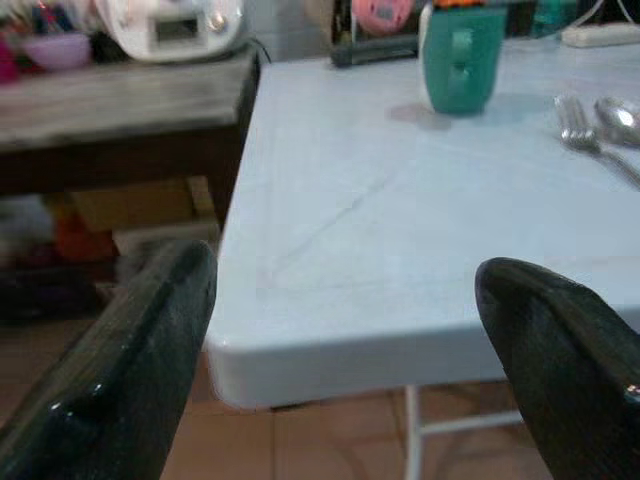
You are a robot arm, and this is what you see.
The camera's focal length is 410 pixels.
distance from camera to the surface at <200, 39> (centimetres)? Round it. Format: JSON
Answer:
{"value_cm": 80}
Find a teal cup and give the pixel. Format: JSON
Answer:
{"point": [460, 61]}
